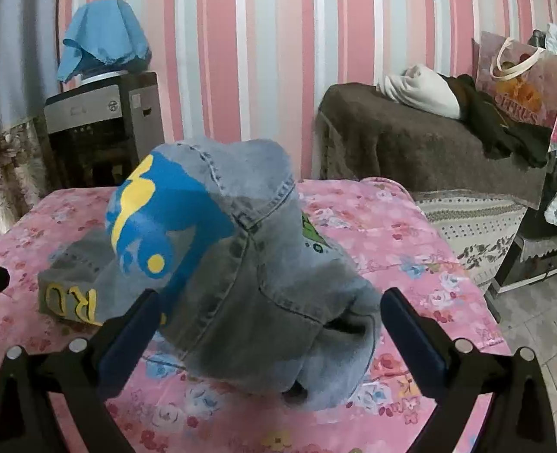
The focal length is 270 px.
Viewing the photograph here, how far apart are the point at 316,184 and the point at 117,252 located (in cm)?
49.8

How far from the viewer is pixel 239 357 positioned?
165 mm

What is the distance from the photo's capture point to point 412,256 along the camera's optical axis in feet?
1.24

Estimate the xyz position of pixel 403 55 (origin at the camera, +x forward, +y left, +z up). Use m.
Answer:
(0.817, -0.510, 0.672)

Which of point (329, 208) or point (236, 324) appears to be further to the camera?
point (329, 208)

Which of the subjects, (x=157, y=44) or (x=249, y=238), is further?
(x=157, y=44)

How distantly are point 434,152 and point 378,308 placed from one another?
0.54 metres

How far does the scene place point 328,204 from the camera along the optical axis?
0.52 meters

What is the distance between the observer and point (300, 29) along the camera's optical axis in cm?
77.5

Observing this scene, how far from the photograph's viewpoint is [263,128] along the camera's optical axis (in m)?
1.00

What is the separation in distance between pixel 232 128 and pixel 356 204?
0.68 metres

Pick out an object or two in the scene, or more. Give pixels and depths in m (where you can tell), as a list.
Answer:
- brown-covered couch (420,143): 0.542 m
- garment (252,272): 0.183 m
- bag (524,87)

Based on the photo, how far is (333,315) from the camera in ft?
0.58

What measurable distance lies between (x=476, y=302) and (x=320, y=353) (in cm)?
28.1

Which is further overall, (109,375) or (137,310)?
(137,310)

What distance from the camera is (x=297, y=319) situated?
177 millimetres

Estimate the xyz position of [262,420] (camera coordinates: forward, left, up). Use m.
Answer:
(0.198, 0.013, -0.180)

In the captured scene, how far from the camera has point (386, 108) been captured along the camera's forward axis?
0.65 m
